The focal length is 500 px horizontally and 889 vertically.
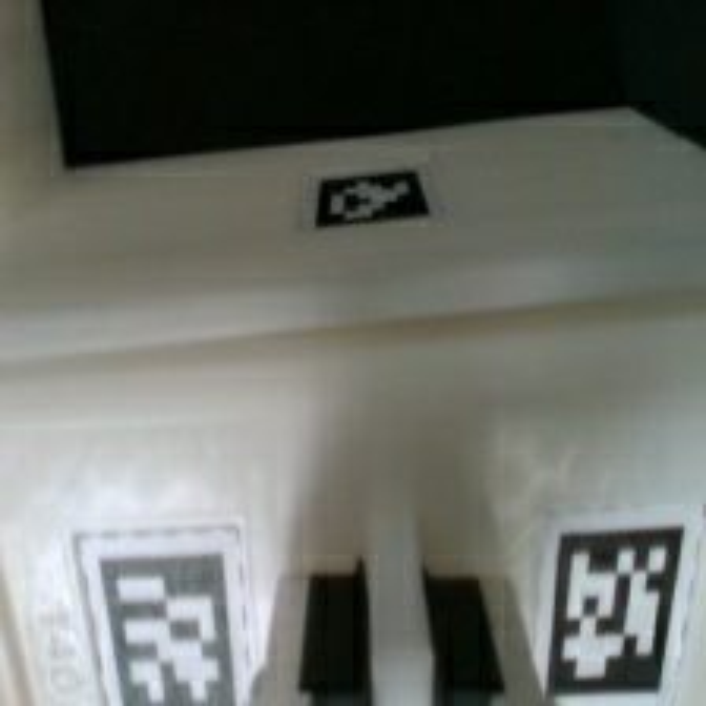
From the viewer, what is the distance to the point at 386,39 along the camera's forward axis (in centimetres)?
11.4

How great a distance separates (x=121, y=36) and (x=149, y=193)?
0.121ft

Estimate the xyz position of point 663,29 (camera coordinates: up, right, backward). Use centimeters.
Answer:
(4.1, 7.1, -11.5)

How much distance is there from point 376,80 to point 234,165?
0.035 metres

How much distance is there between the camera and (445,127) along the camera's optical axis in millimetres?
119

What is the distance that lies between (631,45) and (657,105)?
0.011m

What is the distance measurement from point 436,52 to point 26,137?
0.275 ft

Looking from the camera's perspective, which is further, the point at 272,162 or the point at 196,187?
the point at 272,162

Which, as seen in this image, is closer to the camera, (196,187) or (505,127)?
(196,187)

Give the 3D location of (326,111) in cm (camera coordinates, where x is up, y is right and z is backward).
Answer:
(3.1, -0.7, -11.7)

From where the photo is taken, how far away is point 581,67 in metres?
0.116

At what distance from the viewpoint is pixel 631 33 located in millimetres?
115

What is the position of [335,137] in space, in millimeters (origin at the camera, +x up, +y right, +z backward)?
(28, -5, -119)

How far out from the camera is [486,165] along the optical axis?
3.44 inches

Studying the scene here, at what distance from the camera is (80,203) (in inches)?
3.52

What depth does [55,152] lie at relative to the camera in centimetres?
11.5

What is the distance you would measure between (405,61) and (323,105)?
20 millimetres

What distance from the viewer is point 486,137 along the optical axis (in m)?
0.114

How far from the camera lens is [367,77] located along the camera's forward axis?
11.6cm
